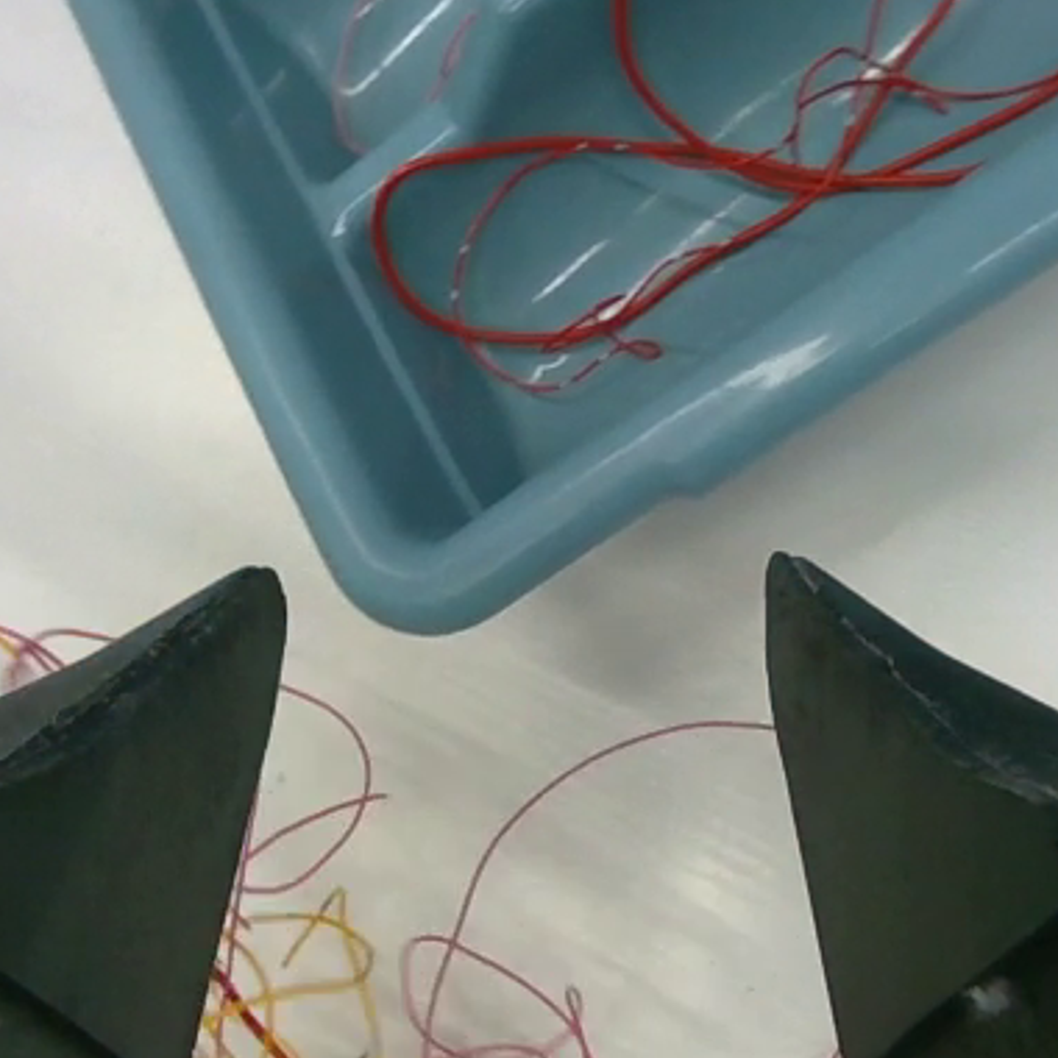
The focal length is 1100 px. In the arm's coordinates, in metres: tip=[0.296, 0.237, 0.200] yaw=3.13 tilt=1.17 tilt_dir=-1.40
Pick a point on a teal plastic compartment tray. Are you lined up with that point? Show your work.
Teal plastic compartment tray: at (452, 491)
Spot straight below the gripper: (800, 655)
Offset right in the image ≈ -0.073 m
Offset up in the image ≈ 0.041 m
Image right, in the arm's axes = (cos(yaw), sin(yaw)) = (cos(3.13), sin(3.13)) = (-1.000, 0.012)
Image up, in the arm's axes = (-sin(yaw), cos(yaw)) = (-0.012, -1.000)
Move = offset right × image right + offset up × image up = -0.073 × (-1.000, 0.012) + 0.041 × (-0.012, -1.000) = (0.073, -0.042) m
Goal = tip + move = (0.296, 0.237) + (0.073, -0.042) = (0.369, 0.195) m
Length of the move = √(0.073² + (-0.042)²) = 0.084 m
Lined up (within 0.02 m)? 0.084 ≥ 0.02, so no
